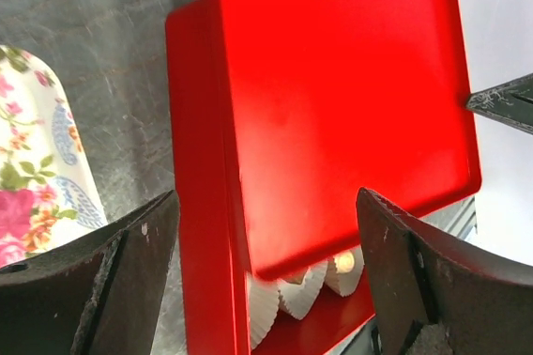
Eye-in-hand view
Q: Which way, left or right, should the red box near column 316, row 68 be dragged across the image to reach the flowered tray near column 33, row 201?
A: left
Q: In this photo, would you say the red box near column 316, row 68 is down or up from the flowered tray near column 33, row 201?
A: up
